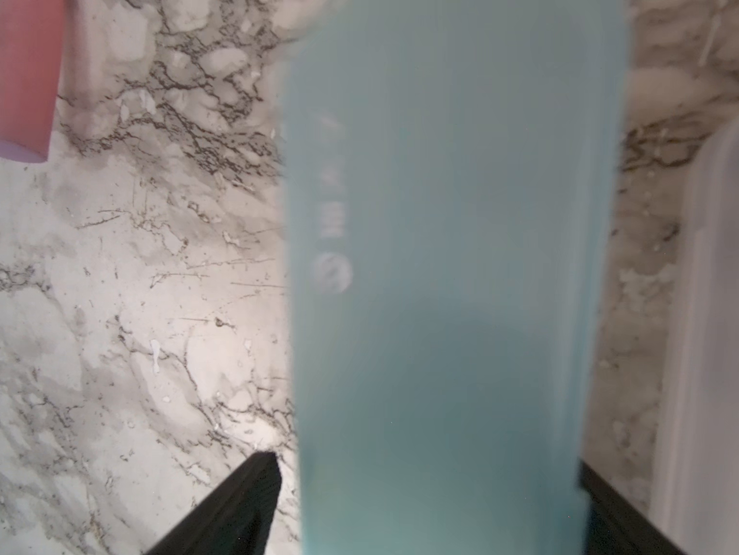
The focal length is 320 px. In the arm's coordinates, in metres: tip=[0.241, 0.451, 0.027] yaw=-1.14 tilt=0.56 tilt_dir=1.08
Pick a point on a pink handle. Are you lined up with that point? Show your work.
Pink handle: at (17, 45)
Going straight down, the gripper lands at: (419, 448)
Gap right in the image ≈ -0.187 m
Gap up in the image ≈ 0.153 m
Image right, in the arm's axes = (cos(yaw), sin(yaw)) = (cos(-1.14), sin(-1.14)) = (0.418, -0.909)
Image up, in the arm's axes = (-sin(yaw), cos(yaw)) = (0.909, 0.418)
Move = gap right × image right + gap up × image up = -0.187 × (0.418, -0.909) + 0.153 × (0.909, 0.418) = (0.061, 0.234) m
Goal = tip + move = (0.241, 0.451) + (0.061, 0.234) = (0.302, 0.685) m
Distance to move = √(0.061² + 0.234²) = 0.242 m
Lined up (within 0.02 m)? 0.242 ≥ 0.02, so no
